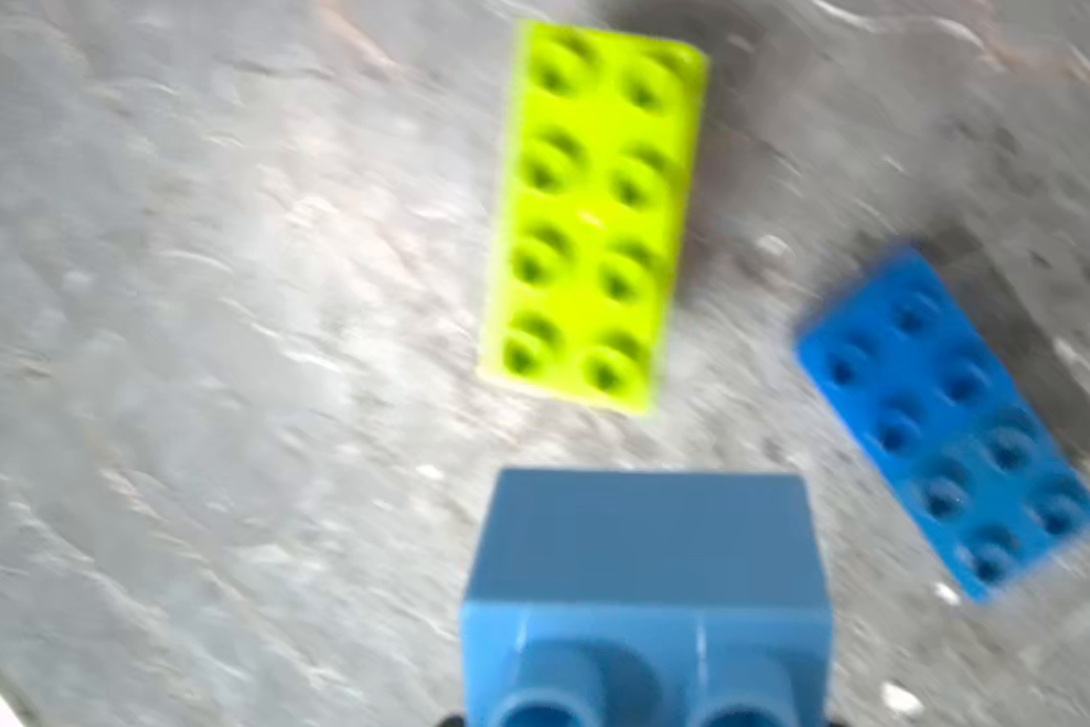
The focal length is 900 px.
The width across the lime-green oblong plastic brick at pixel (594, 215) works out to 3.4 cm.
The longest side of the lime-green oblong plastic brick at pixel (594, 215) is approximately 6.4 cm.
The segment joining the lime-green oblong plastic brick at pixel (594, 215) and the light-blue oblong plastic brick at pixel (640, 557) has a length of 8.8 cm.
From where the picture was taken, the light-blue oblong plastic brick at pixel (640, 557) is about 8.4 cm away.
